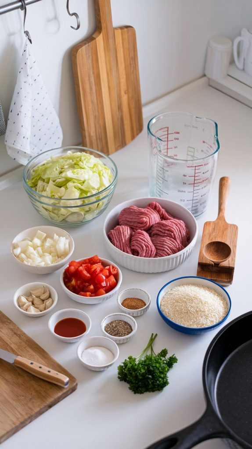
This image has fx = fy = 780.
the wooden scoop distance from viewpoint:
1.60 m
distance camera to the white towel with blue dot near (31, 114):
1.68 m
distance from the glass bowl of chopped cabbage near (70, 184) to the spot at (102, 36):
0.36 m
viewer distance to the glass bowl of chopped cabbage near (70, 184):
1.64 m
spatial distance the clear glass mixing bowl near (70, 205) to the wooden scoop near (218, 244):
0.32 m
the white ceramic dish near (147, 261) depth (from camera):
1.56 m
